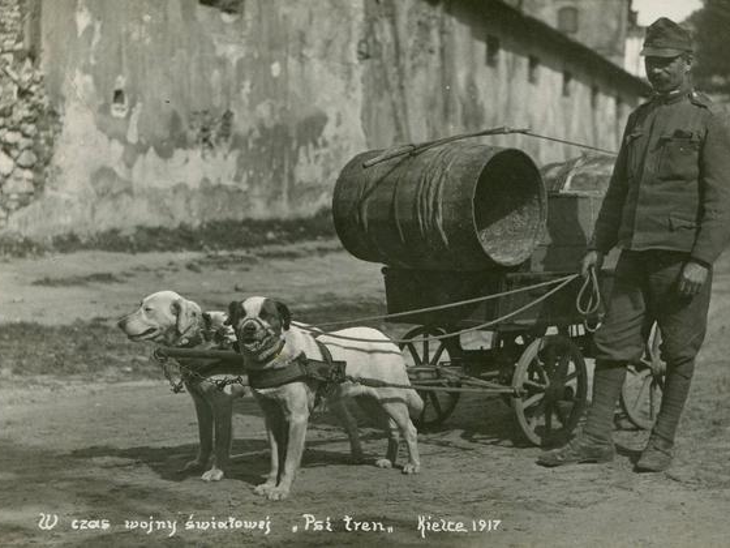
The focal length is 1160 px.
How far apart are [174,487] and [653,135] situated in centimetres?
318

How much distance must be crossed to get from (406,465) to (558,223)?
83.9 inches

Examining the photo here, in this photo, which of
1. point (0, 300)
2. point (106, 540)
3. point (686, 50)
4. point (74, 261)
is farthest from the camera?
point (74, 261)

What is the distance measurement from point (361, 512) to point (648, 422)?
2.96 meters

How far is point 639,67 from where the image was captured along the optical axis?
2693 inches

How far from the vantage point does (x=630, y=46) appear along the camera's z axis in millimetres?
70829

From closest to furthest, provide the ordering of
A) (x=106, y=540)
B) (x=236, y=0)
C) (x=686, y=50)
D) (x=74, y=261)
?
(x=106, y=540) → (x=686, y=50) → (x=74, y=261) → (x=236, y=0)

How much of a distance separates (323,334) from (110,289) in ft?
23.4

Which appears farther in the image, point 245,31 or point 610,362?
point 245,31

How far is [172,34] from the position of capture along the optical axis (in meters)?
16.4

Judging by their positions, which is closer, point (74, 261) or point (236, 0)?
point (74, 261)

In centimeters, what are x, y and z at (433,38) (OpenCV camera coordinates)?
(142, -489, 2408)

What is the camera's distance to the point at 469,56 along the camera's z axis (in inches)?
1019

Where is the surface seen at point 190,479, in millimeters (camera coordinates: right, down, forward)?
(-924, 1091, 6159)

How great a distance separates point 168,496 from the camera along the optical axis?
577 cm

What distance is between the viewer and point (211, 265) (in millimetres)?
14850

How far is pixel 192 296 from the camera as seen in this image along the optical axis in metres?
12.9

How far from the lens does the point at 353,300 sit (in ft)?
45.4

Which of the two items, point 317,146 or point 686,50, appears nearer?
point 686,50

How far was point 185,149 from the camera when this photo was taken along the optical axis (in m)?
16.7

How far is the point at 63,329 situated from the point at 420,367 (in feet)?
17.1

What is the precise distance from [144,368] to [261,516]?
16.3 feet

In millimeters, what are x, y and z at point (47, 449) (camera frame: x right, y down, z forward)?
(-1910, 1055, 6982)
